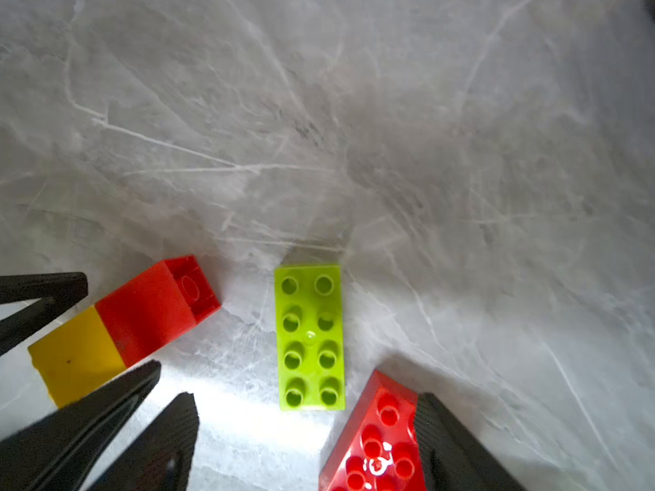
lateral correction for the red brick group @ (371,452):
right
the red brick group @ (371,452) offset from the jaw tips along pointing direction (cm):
2.4
